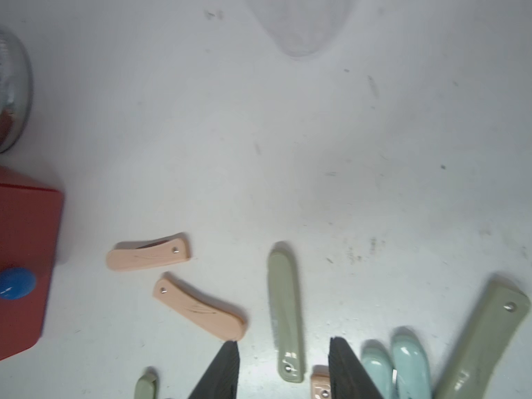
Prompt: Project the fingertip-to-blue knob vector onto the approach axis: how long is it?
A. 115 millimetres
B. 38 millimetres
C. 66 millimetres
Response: A.

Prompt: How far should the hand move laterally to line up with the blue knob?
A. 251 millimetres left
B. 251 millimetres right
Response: A.

